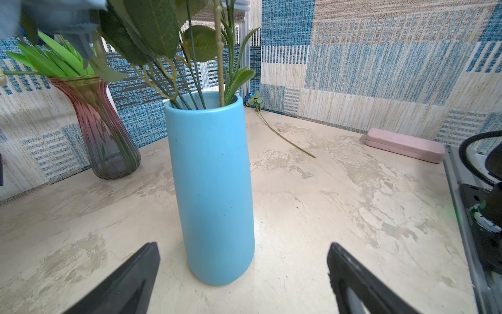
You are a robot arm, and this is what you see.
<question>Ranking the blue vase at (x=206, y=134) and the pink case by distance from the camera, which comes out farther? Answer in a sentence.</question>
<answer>Of the blue vase at (x=206, y=134) and the pink case, the one sitting further away is the pink case.</answer>
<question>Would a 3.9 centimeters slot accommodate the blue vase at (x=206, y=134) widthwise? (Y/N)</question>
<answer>N.</answer>
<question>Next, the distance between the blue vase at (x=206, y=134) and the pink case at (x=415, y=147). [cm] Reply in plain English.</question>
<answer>Straight-line distance, the blue vase at (x=206, y=134) to the pink case at (x=415, y=147): 57.1 centimeters.</answer>
